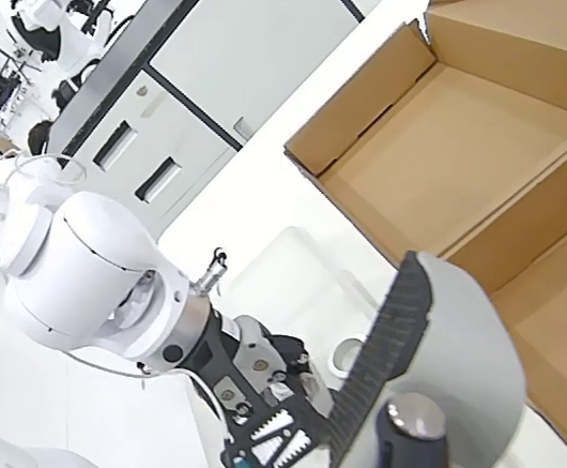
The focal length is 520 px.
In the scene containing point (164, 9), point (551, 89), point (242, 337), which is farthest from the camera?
point (164, 9)

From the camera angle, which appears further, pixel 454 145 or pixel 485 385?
pixel 454 145

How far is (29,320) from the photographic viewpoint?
1.068 ft

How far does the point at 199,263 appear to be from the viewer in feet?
2.723

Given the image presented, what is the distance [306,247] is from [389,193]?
0.125 meters

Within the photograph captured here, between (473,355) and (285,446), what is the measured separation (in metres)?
0.260

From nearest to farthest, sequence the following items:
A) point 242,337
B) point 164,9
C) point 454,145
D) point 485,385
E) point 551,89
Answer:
point 485,385 → point 242,337 → point 551,89 → point 454,145 → point 164,9

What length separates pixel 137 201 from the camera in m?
1.097

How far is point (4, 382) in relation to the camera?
2825mm

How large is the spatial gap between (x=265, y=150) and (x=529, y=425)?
1.977ft

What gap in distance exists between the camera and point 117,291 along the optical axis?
1.093ft

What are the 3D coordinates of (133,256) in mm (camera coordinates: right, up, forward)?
(-102, -14, 331)

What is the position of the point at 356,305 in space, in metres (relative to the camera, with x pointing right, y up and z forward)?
(0.072, -0.076, 0.573)

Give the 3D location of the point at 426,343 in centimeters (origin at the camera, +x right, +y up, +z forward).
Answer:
(2.2, -1.7, 8.7)

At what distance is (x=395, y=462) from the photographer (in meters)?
0.072

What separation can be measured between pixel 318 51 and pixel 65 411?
1.972m

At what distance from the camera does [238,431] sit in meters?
0.331

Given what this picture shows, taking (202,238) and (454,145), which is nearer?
(454,145)

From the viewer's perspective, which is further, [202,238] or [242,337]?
[202,238]

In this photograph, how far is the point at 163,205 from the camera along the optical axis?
3.698 feet

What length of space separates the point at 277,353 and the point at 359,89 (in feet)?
1.383

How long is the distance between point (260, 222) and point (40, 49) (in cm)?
147.4

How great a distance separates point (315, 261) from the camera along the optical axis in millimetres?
651
